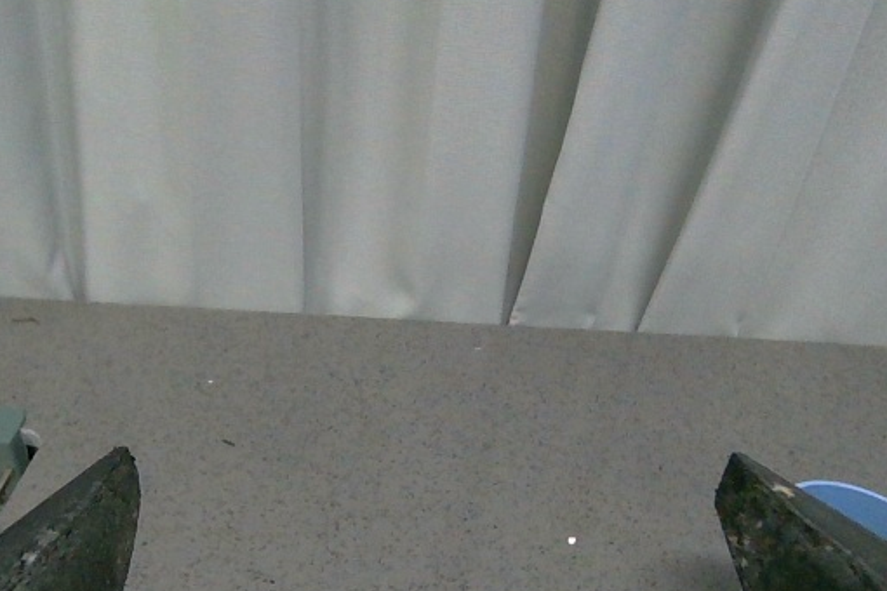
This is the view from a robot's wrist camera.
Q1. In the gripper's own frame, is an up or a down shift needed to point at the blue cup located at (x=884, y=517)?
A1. Go down.

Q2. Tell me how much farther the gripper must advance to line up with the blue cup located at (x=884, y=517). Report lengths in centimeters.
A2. That'd be 18.0 cm.

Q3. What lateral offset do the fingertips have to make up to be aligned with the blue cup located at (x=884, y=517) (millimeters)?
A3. Something like 257 mm to the right.

